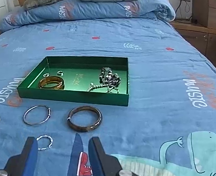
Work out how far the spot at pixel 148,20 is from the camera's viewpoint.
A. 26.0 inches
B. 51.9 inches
B
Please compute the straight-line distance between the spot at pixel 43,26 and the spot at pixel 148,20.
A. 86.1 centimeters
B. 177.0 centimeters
A
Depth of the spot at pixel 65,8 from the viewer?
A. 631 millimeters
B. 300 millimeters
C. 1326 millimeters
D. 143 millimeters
C
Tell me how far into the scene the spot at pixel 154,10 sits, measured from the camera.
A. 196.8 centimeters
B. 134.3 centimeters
B
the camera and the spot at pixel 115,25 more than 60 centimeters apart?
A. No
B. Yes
B
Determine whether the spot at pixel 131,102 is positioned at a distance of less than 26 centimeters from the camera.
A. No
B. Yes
A
